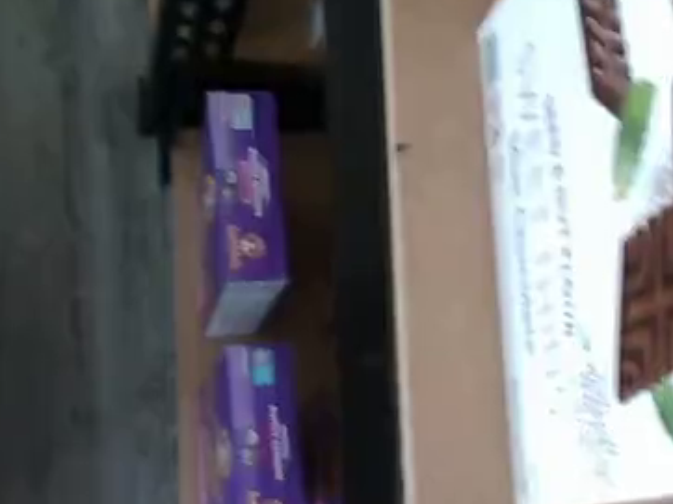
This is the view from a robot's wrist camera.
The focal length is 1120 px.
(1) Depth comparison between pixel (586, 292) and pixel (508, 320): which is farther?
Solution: It's pixel (508, 320).
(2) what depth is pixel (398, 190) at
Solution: I'd say 12 inches.
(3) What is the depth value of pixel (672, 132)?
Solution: The depth is 9 inches.
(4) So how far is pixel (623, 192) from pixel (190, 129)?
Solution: Around 32 inches.
